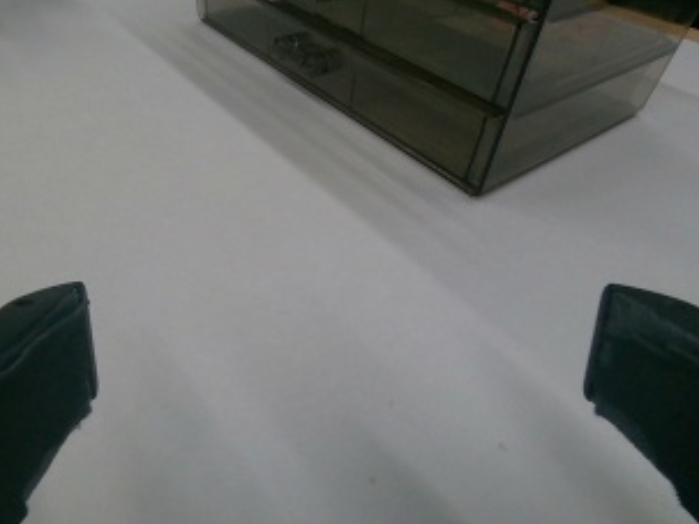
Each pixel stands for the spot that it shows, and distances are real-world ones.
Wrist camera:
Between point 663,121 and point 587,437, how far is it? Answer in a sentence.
The distance from point 587,437 to point 663,121 is 213 millimetres.
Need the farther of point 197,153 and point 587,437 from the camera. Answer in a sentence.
Comparing point 197,153 with point 587,437, the object at greater depth is point 197,153.
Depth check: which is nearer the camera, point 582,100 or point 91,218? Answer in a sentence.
Between point 582,100 and point 91,218, the one that comes first in depth is point 91,218.
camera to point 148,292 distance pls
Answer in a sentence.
The z-distance from the camera to point 148,292 is 155 millimetres.
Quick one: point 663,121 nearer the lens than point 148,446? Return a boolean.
false
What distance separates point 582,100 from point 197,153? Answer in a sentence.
A straight line from point 582,100 to point 197,153 would be 166 millimetres long.
